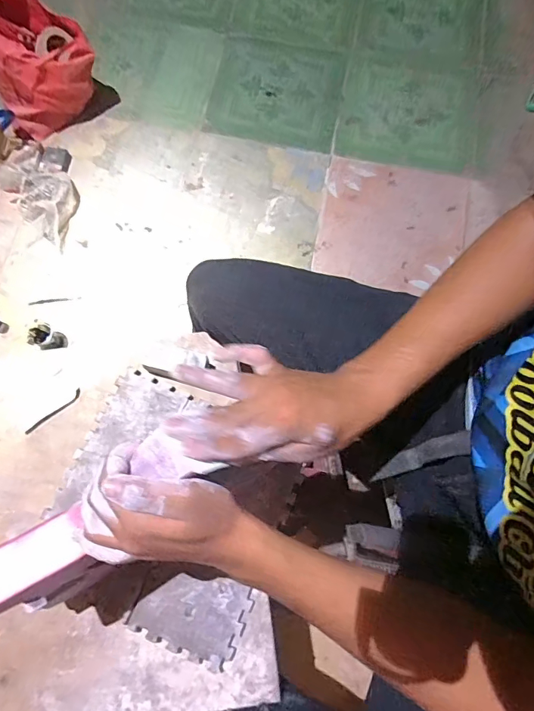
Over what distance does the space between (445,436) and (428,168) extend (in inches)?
42.81

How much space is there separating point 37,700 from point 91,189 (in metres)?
1.147

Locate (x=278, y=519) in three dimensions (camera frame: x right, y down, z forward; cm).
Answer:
(1.5, 22.8, 59.9)

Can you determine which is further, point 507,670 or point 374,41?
point 374,41

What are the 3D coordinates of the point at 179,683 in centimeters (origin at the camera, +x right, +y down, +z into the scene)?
(-11.2, 41.8, 53.9)

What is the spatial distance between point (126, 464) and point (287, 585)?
154 millimetres

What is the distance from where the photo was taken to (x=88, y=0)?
137.7 cm

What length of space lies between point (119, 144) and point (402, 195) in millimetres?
807

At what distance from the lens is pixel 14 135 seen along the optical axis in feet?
3.957

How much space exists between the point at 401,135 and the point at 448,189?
0.782 ft

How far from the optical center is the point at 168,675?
1.777 ft

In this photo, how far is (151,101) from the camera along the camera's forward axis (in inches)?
50.78

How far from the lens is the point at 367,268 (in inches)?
48.13

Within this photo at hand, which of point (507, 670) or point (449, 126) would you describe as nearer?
point (507, 670)

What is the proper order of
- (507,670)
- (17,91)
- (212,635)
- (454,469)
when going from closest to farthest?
1. (507,670)
2. (454,469)
3. (212,635)
4. (17,91)

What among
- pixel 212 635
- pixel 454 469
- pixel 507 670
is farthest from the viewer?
pixel 212 635

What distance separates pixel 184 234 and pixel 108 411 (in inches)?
27.17

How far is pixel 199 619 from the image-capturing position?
1.813 feet

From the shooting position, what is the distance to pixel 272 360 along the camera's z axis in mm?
378

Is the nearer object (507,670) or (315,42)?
(507,670)

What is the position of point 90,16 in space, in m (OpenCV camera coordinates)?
(-0.552, -1.053, 1.378)

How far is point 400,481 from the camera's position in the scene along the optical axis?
526 mm

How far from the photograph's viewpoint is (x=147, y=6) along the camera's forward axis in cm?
140.8
